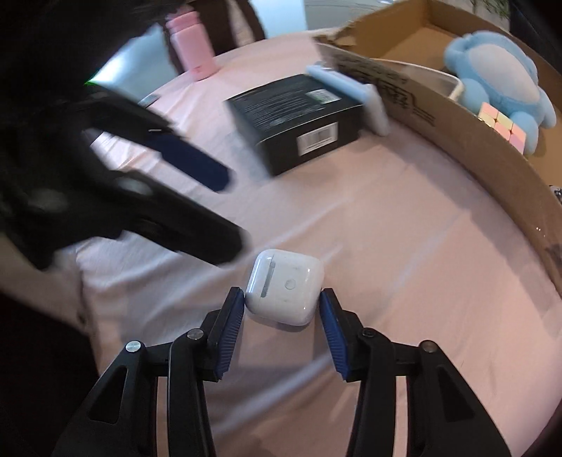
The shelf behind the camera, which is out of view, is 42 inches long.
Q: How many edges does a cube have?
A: A cube has 12 edges.
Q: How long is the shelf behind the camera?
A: The shelf is 42 inches long.
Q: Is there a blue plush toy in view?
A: Yes, there is.
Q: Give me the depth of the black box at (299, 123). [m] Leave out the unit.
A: 0.152
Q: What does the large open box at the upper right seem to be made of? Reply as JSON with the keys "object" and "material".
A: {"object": "large open box", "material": "cardboard"}
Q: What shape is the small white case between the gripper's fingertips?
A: It is roughly square with rounded corners.
